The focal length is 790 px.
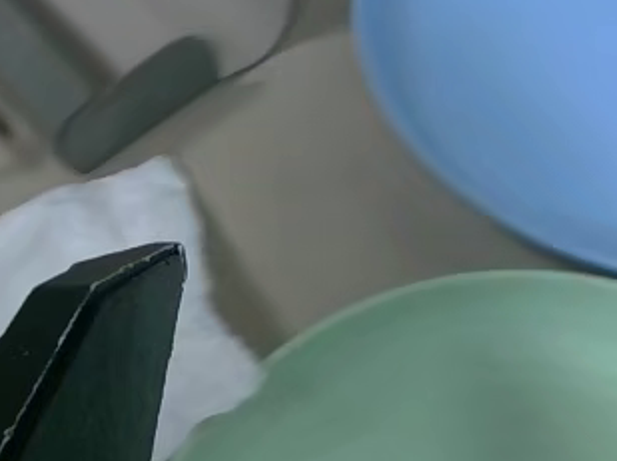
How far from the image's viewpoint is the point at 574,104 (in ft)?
0.823

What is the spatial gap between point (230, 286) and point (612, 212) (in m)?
0.114

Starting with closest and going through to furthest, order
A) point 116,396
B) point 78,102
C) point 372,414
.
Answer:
point 116,396 → point 372,414 → point 78,102

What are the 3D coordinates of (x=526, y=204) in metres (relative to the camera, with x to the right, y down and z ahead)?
(0.065, -0.008, 0.230)

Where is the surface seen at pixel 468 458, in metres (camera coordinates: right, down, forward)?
(0.040, 0.057, 0.200)

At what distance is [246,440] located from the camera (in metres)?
0.202

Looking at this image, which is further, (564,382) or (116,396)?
(564,382)

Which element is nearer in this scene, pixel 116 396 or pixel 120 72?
pixel 116 396

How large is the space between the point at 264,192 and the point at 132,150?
4.6cm

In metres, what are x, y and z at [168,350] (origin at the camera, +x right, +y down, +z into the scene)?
(-0.018, 0.015, 0.103)

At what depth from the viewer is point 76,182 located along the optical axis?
248 mm

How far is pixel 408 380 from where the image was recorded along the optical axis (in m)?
0.207

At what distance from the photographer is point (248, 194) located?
0.241 m

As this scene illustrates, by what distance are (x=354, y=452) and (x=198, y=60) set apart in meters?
0.133

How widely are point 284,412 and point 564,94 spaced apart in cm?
13.7

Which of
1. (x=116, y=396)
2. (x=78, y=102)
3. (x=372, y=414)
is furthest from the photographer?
(x=78, y=102)

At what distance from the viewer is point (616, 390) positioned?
20.5cm

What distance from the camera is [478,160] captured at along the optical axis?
23.9cm

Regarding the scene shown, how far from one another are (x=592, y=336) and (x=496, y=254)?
0.115 feet

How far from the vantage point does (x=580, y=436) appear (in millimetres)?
200

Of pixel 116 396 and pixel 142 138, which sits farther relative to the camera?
pixel 142 138

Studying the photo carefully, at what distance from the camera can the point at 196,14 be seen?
274 mm

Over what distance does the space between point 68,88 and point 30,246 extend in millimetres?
55
